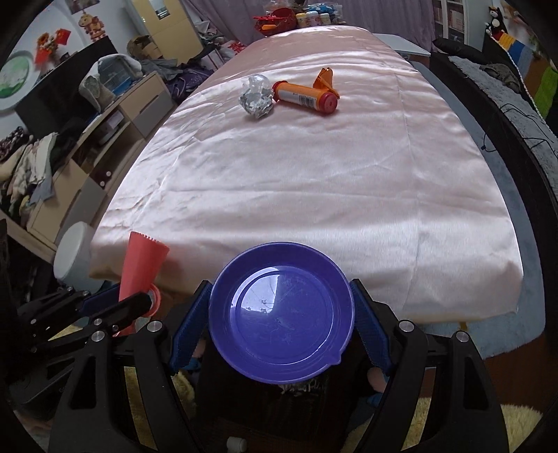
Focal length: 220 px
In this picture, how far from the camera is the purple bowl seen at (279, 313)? 110 mm
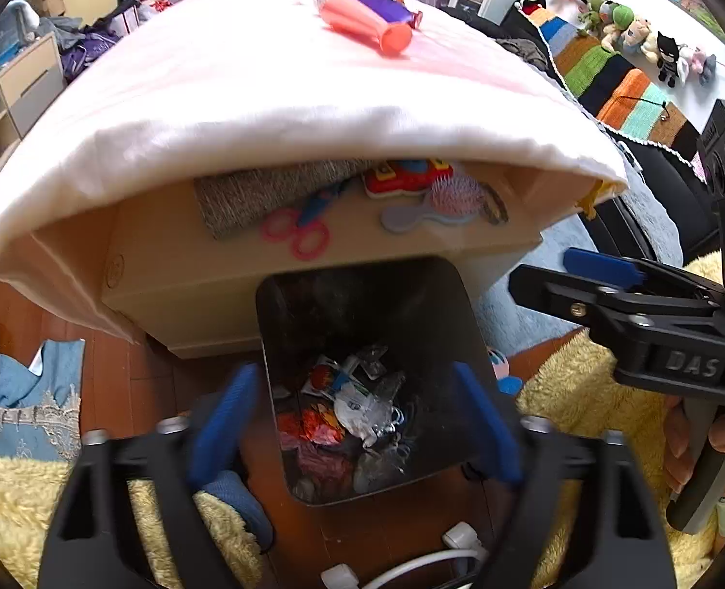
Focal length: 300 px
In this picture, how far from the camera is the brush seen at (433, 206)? 303 mm
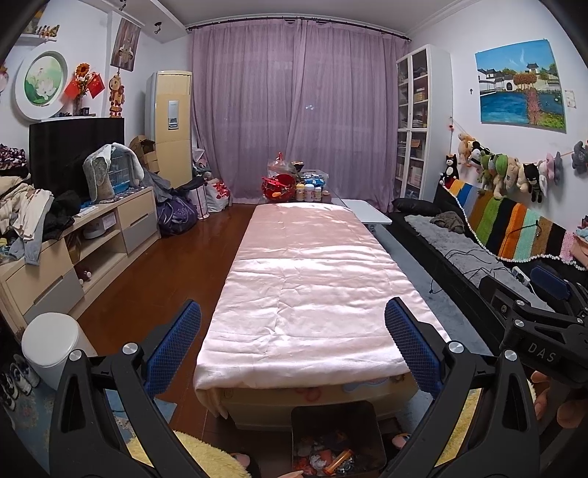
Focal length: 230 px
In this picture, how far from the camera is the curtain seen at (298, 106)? 2281 mm
